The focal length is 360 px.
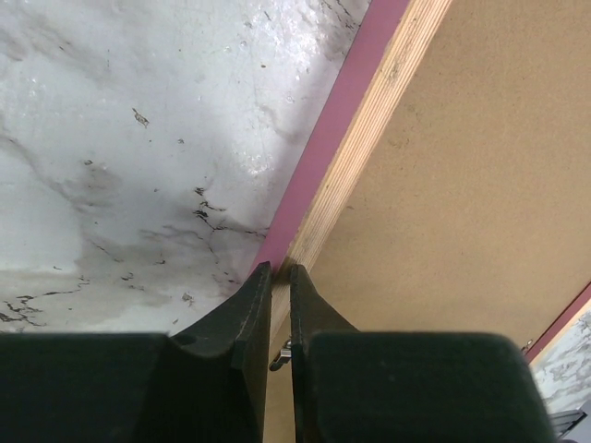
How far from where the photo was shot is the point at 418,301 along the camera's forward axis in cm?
23.1

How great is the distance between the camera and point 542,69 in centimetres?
17.0

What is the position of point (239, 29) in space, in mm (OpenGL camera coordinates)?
(-19, 61, -113)

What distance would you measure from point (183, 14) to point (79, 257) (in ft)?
0.30

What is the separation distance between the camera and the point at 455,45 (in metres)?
0.14

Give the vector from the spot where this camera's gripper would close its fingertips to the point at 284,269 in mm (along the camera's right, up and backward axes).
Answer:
(1, 0, -3)

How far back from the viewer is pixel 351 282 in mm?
196

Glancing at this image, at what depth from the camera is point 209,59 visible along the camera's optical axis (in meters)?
0.11

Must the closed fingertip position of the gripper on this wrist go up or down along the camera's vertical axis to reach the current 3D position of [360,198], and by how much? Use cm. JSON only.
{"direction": "up", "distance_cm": 3.1}

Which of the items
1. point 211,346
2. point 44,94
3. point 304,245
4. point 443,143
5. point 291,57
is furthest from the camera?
point 443,143

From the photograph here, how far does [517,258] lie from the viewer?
0.25 metres

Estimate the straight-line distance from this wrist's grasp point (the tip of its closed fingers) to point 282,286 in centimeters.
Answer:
1.0

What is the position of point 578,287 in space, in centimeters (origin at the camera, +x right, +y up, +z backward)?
(24.8, -5.4, -31.7)

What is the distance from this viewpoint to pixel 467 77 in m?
0.15

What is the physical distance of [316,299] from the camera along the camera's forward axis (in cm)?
10.2

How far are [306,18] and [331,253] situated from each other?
0.10 meters

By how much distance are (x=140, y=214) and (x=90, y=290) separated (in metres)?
0.04

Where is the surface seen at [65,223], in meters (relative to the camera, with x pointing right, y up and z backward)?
(-0.080, 0.001, -0.123)

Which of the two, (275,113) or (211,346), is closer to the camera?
(211,346)

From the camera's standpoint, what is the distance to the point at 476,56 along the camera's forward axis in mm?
151

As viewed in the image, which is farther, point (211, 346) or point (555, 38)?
point (555, 38)

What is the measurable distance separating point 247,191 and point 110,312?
77 mm

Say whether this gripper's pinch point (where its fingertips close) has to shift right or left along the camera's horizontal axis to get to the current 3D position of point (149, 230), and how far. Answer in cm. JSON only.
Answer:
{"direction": "left", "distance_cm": 5.0}

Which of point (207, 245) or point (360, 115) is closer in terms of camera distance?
point (360, 115)

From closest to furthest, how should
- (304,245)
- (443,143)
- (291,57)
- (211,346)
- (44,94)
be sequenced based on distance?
(211,346) < (44,94) < (291,57) < (304,245) < (443,143)

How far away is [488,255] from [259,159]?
175 mm

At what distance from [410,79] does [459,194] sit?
76mm
